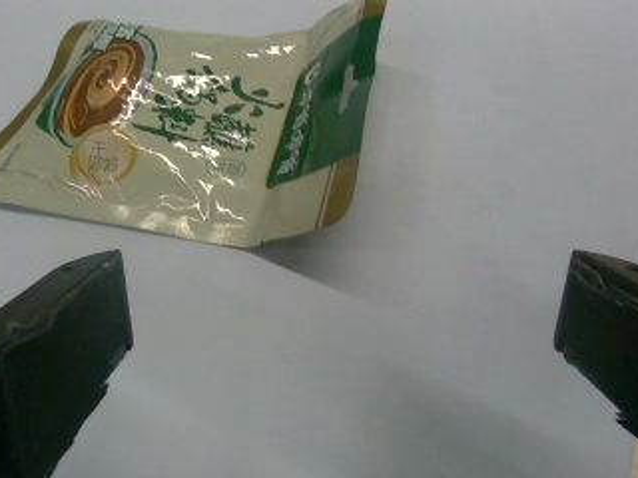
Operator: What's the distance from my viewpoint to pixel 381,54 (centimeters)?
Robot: The depth is 22.6 centimeters.
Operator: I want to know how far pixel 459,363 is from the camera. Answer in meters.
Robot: Roughly 0.149 meters from the viewpoint.
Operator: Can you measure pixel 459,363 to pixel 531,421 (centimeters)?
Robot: The distance is about 2.7 centimeters.
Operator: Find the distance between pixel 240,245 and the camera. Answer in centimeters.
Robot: I'd estimate 17.3 centimeters.
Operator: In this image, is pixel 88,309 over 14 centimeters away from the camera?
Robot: no
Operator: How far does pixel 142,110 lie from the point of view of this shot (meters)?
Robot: 0.193 meters or so.
